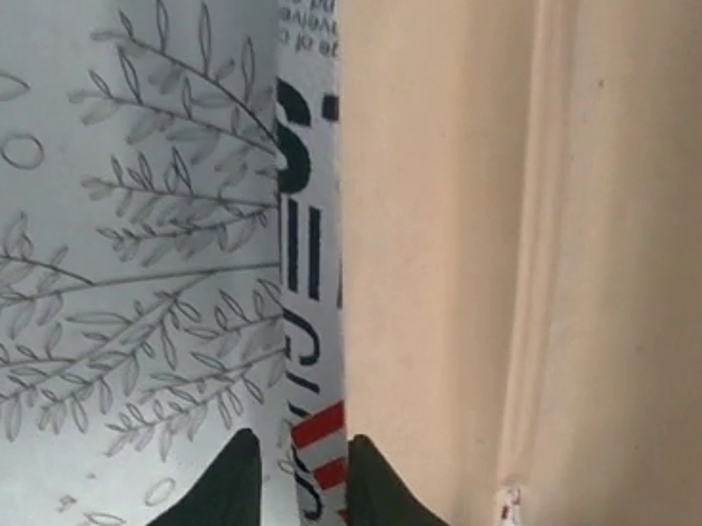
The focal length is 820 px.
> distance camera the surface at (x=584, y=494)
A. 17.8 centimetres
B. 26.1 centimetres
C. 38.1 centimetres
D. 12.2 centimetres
A. 17.8 centimetres
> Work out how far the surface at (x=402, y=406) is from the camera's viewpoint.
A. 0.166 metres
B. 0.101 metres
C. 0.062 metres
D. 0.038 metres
A. 0.166 metres
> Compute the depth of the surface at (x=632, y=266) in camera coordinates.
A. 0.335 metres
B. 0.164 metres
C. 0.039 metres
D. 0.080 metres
B. 0.164 metres
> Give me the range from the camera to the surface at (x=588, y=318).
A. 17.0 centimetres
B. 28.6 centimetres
A. 17.0 centimetres
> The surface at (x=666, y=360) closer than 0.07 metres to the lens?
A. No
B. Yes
A. No
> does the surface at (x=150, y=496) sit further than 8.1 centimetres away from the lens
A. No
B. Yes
B. Yes
